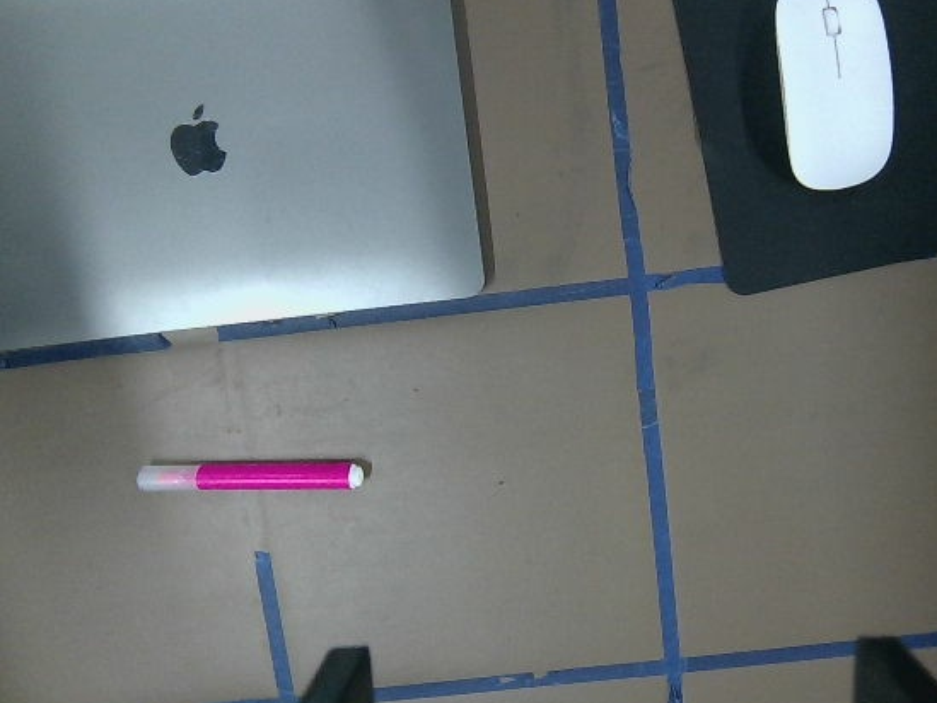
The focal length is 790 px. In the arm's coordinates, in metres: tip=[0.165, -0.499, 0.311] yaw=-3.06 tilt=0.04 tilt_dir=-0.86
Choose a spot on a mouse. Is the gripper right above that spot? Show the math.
Mouse: pixel (828, 16)
Where the gripper would land: (583, 427)
Offset right in the image ~ 0.133 m
Offset up in the image ~ 0.221 m
Image right, in the arm's axes = (cos(yaw), sin(yaw)) = (cos(-3.06), sin(-3.06)) = (-0.997, -0.082)
Image up, in the arm's axes = (-sin(yaw), cos(yaw)) = (0.082, -0.997)
Move = offset right * image right + offset up * image up = 0.133 * (-0.997, -0.082) + 0.221 * (0.082, -0.997) = (-0.114, -0.231) m
New position = tip + move = (0.165, -0.499) + (-0.114, -0.231) = (0.051, -0.730) m
Length of the move = sqrt((-0.114)**2 + (-0.231)**2) = 0.258 m
Lined up (within 0.02 m)? 0.258 >= 0.02, so no
